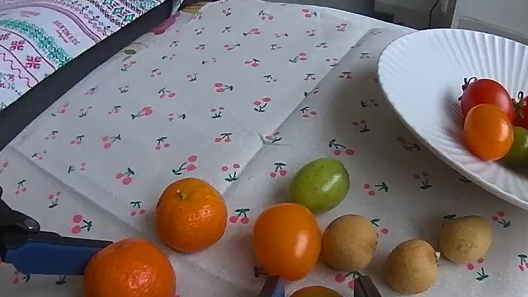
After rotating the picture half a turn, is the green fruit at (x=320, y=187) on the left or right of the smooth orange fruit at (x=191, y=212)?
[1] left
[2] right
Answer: 1
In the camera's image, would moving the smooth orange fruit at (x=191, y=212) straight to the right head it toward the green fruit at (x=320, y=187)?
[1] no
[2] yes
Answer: 2
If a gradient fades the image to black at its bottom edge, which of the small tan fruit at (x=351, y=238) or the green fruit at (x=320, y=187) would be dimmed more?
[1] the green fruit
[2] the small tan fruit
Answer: 2
